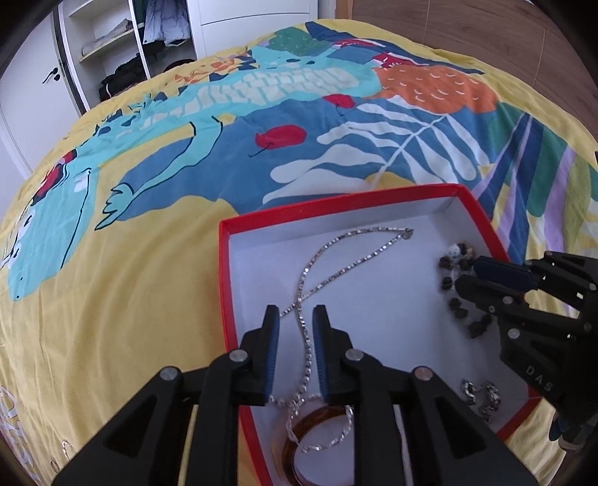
Query: By how much does the camera's distance to the point at <215, 158> exceed its distance to the point at <294, 236>?
[1] 0.019 metres
[2] 0.029 metres
[3] 0.043 metres
[4] 0.066 metres
Result: 4
Query: By how much does the camera's distance to the point at <364, 109> exceed its distance to the point at <114, 233>?
[1] 0.103 metres
[2] 0.220 metres
[3] 0.048 metres
Result: 1
Query: By how much does the camera's distance to the point at <389, 140> exceed its distance to the point at <287, 425>?
[1] 0.258 metres
[2] 0.912 metres
[3] 0.485 metres
[4] 0.137 metres
Result: 4
Query: How far does the point at <389, 140> sit from the point at <294, 236>?
[1] 0.067 metres
[2] 0.113 metres
[3] 0.322 metres
[4] 0.191 metres
Result: 4
Query: Give me the range from the camera to the point at <370, 279>.
[1] 0.334 metres
[2] 0.076 metres
[3] 0.159 metres
[4] 0.699 metres
Result: 3
Query: Estimate the true distance between the point at <215, 158> and the point at <364, 109>.
[1] 0.377 metres
[2] 0.232 metres
[3] 0.613 metres
[4] 0.143 metres
Result: 2
